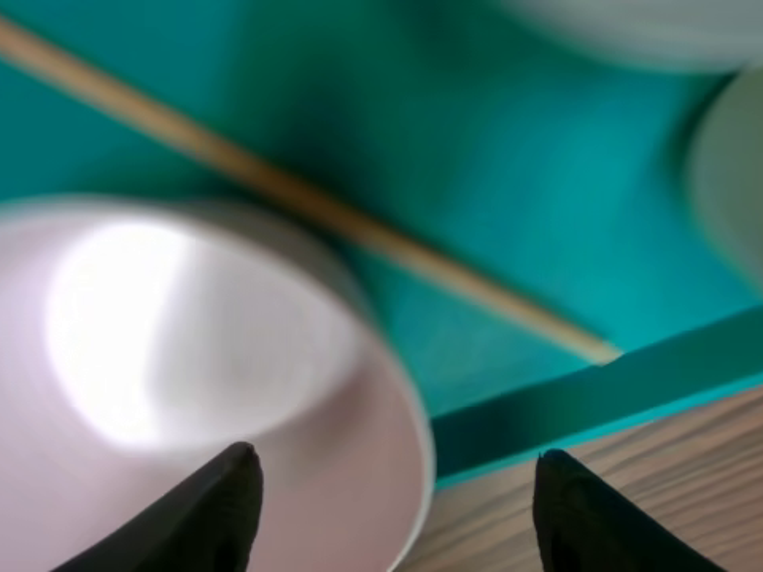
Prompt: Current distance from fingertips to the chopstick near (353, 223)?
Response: 2.6 inches

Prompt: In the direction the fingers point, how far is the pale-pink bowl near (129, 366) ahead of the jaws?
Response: 2.1 inches

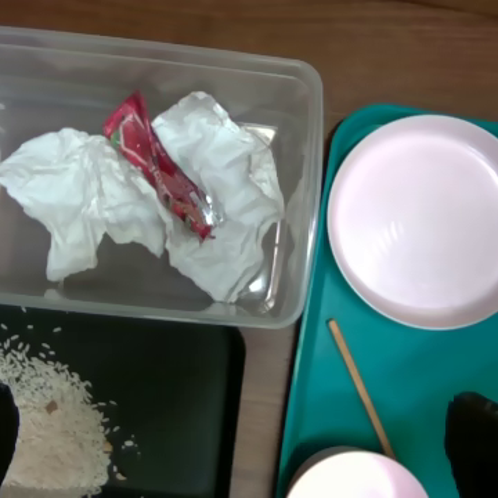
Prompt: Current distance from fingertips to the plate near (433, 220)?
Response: 14.4 inches

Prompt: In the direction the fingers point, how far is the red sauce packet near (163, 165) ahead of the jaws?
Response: 11.4 inches

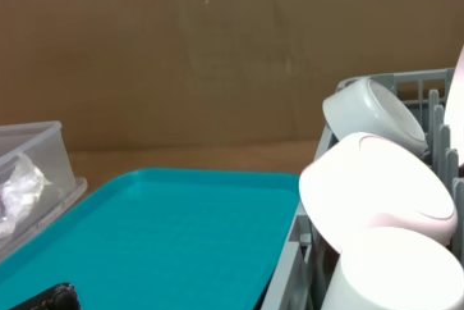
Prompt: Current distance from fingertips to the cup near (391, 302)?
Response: 3.5 inches

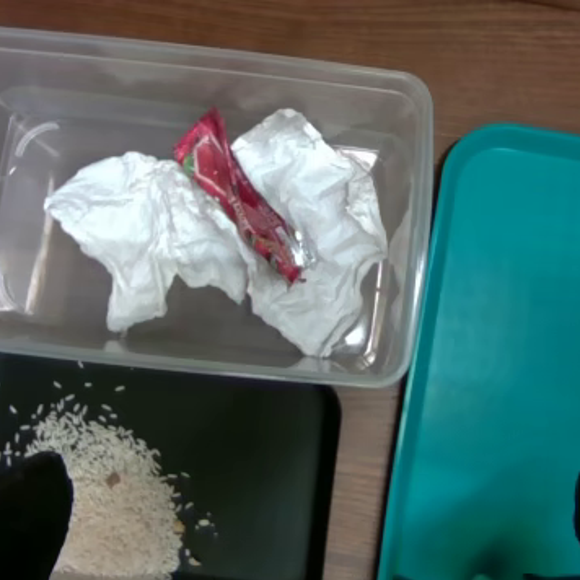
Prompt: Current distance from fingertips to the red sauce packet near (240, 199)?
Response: 11.4 inches

